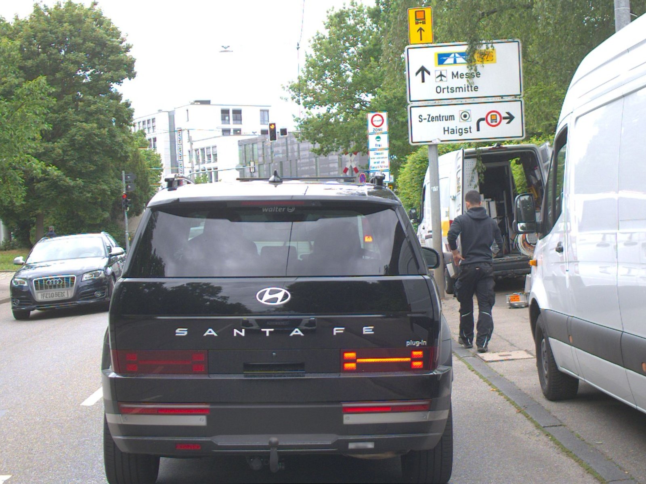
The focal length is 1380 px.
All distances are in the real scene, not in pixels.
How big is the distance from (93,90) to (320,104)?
1038 cm

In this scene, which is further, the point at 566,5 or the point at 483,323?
the point at 566,5

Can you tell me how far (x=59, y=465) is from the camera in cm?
845

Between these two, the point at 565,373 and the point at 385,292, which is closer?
the point at 385,292

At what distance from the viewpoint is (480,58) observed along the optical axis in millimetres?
23985

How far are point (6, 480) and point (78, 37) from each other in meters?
53.3

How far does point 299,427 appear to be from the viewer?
6.83 metres

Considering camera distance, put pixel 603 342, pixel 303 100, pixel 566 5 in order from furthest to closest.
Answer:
pixel 303 100 → pixel 566 5 → pixel 603 342

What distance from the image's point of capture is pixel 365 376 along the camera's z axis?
263 inches

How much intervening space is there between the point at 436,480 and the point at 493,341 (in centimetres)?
753

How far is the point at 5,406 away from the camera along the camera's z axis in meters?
11.4

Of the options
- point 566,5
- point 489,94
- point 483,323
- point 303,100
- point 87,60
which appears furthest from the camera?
point 303,100

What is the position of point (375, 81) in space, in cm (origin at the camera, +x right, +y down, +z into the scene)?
(241, -738, 6407)

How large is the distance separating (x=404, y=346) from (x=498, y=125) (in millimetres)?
17564

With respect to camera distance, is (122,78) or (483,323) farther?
(122,78)

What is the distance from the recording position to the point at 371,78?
6466cm

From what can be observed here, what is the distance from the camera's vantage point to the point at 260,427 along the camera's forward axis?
6813mm

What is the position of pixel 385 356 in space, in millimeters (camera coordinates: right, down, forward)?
(303, 553, 6729)

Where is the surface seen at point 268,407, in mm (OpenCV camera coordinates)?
(-265, 799, 6712)

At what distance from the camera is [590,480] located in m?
8.10

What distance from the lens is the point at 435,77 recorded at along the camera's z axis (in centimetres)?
2406

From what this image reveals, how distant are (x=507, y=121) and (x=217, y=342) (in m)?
17.8

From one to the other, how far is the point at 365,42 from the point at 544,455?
2215 inches
